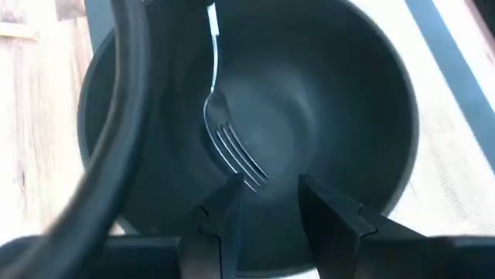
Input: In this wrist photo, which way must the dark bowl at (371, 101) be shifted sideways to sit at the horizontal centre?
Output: Left.
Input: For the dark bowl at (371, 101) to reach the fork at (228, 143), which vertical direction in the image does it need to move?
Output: Down.
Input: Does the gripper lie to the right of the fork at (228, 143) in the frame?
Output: Yes.
